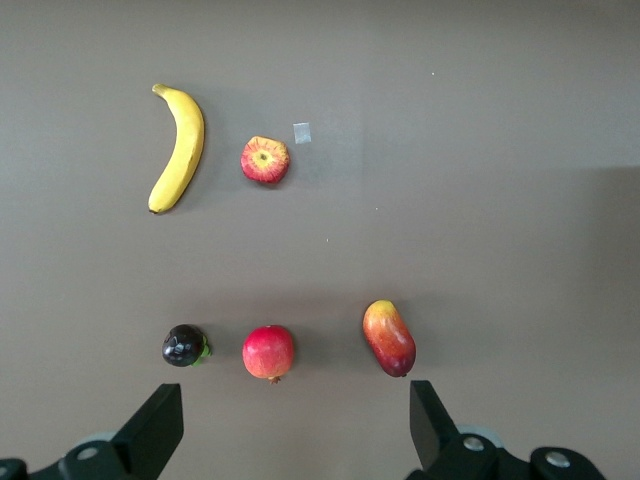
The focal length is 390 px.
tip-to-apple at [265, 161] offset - Left: 7.1 cm, up: 14.4 cm and forward: 39.0 cm
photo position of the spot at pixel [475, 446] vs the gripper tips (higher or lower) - Lower
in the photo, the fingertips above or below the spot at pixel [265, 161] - Below
